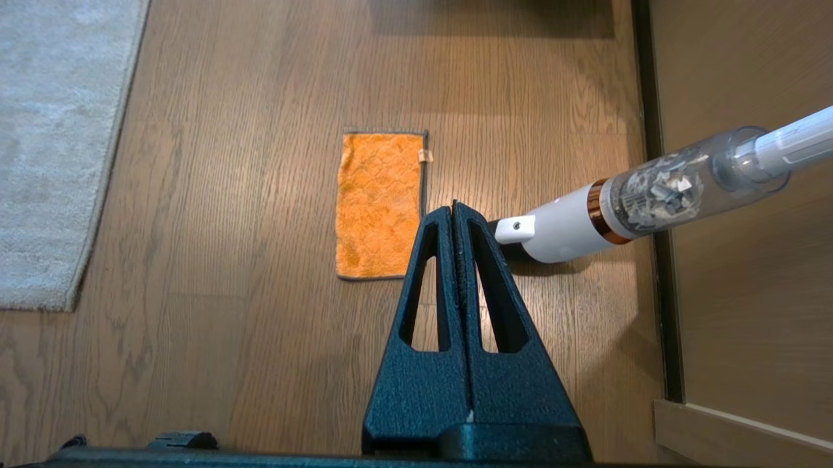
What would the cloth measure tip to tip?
24.6 centimeters.

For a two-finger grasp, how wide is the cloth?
14.4 centimeters.

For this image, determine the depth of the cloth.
67.2 centimeters.

